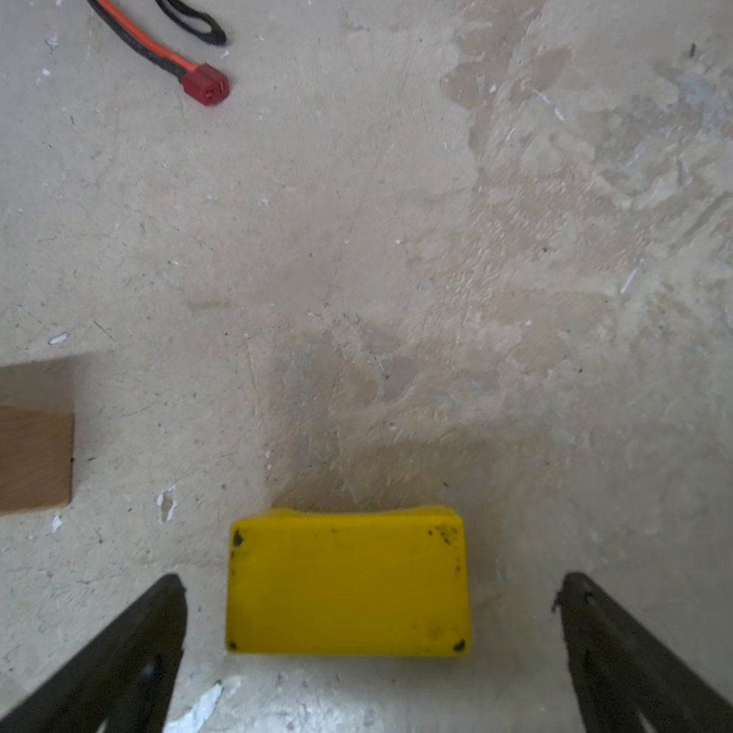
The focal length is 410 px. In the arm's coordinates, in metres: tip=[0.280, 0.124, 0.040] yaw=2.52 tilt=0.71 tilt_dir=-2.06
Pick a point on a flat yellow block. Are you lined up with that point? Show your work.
Flat yellow block: pixel (349, 581)
Going straight down, the gripper lands at: (368, 595)
Error right in the picture ~ -0.005 m
Error up in the picture ~ 0.003 m
Picture right, in the arm's axes = (cos(yaw), sin(yaw)) = (cos(2.52), sin(2.52)) = (-0.813, 0.582)
Picture up, in the arm's axes = (-sin(yaw), cos(yaw)) = (-0.582, -0.813)
Move = error right * picture right + error up * picture up = -0.005 * (-0.813, 0.582) + 0.003 * (-0.582, -0.813) = (0.002, -0.005) m
Goal = tip + move = (0.280, 0.124) + (0.002, -0.005) = (0.282, 0.119) m
Distance to move = sqrt(0.002**2 + (-0.005)**2) = 0.005 m
Lined up (within 0.02 m)? 0.005 < 0.02, so yes
